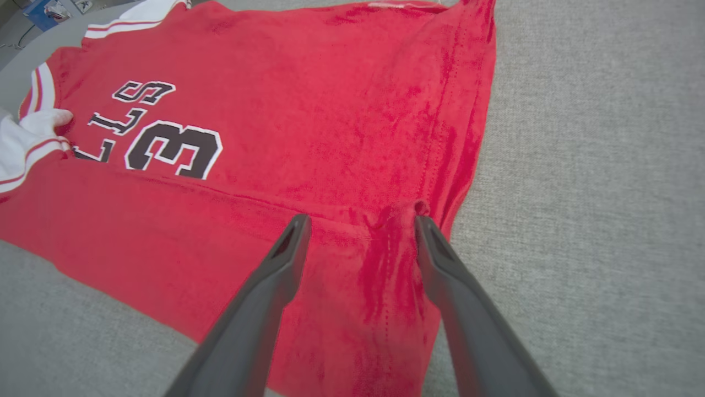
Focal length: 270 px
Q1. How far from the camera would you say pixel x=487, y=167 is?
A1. around 5.2 inches

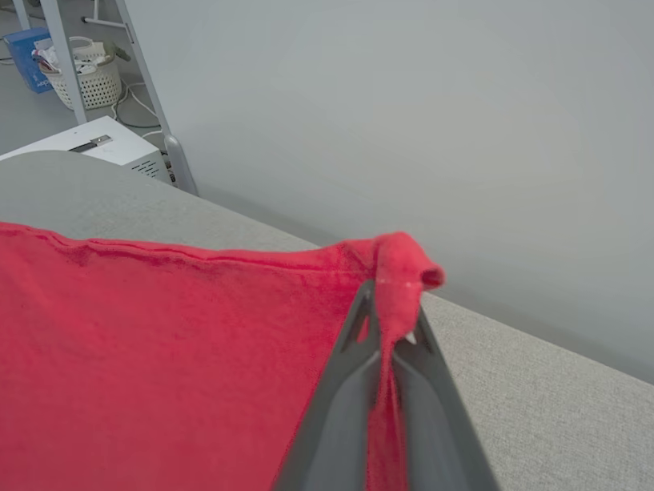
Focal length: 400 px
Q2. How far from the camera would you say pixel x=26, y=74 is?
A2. around 64.3 inches

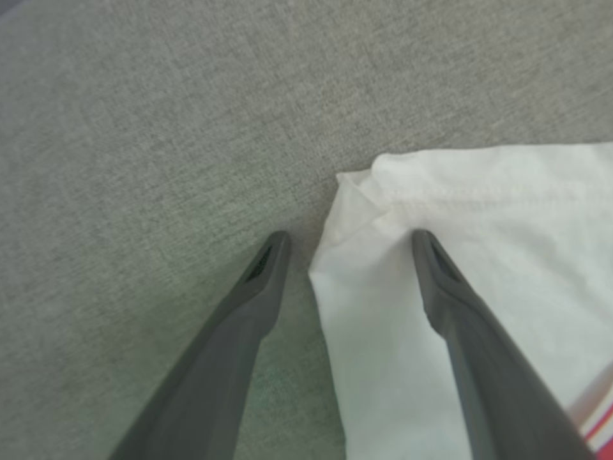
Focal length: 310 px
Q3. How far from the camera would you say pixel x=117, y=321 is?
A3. around 4.3 inches

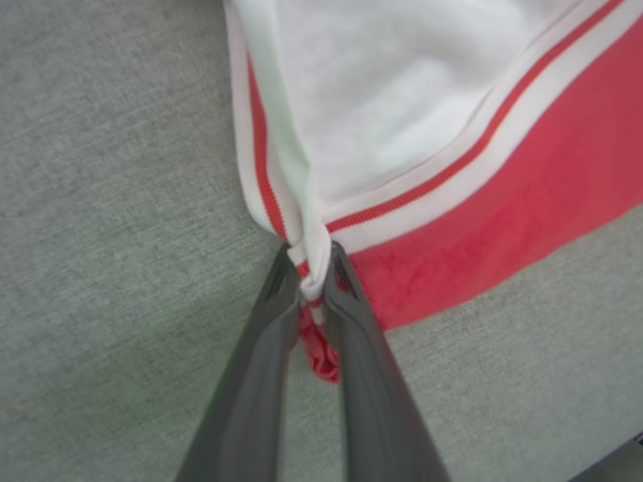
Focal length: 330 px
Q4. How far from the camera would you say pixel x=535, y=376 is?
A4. around 5.2 inches

